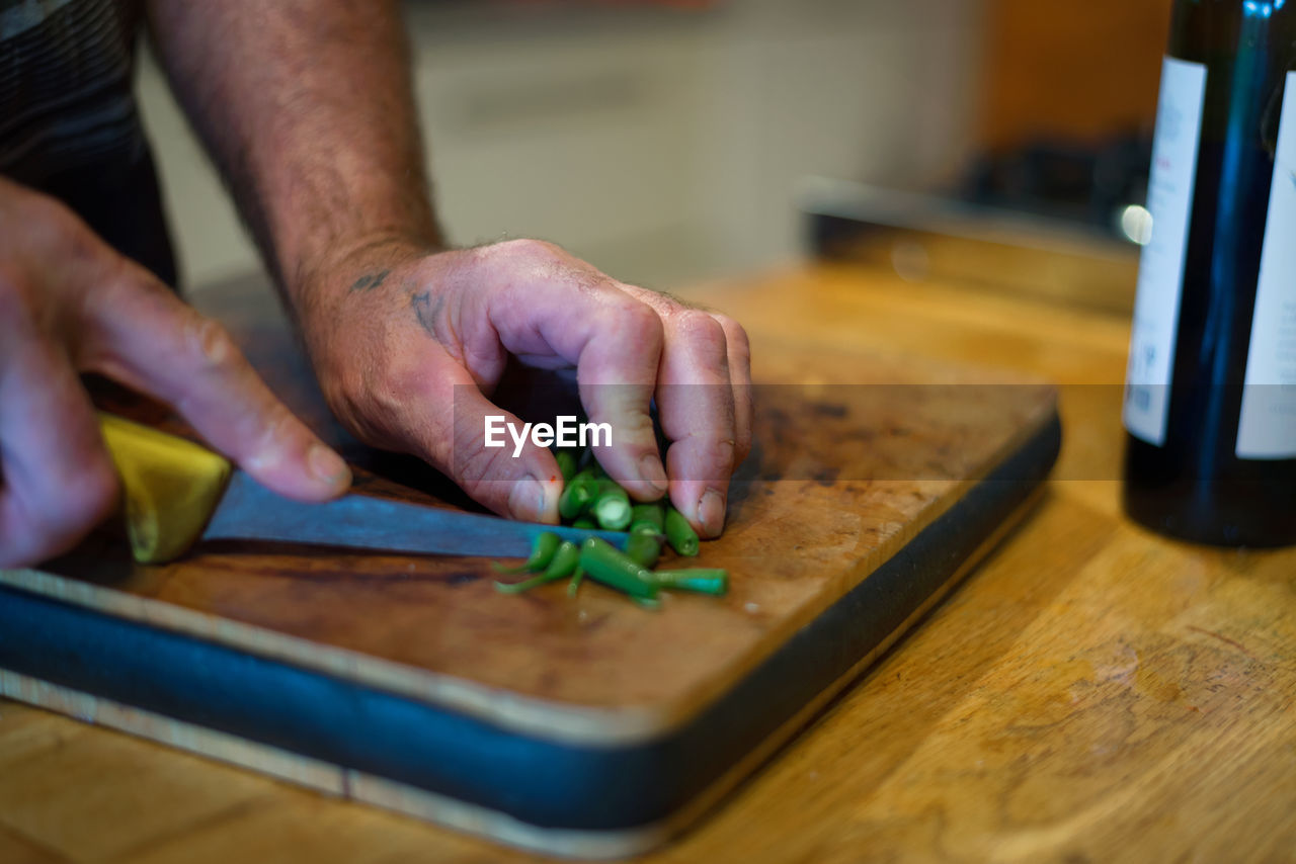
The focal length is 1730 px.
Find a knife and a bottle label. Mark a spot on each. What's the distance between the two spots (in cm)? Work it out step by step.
Knife: pixel (250, 511), depth ≈ 46.6 cm
Bottle label: pixel (1162, 248), depth ≈ 50.5 cm
Offset across the image ≈ 26.8 cm
Depth offset = 50.5 - 46.6 = 3.9 cm
Total distance = √(offset across the image² + depth offset²) = √(26.8² + 3.9²) = 27.1 cm
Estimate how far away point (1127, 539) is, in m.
0.54
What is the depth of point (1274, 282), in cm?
48.2
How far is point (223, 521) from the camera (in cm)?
46.5
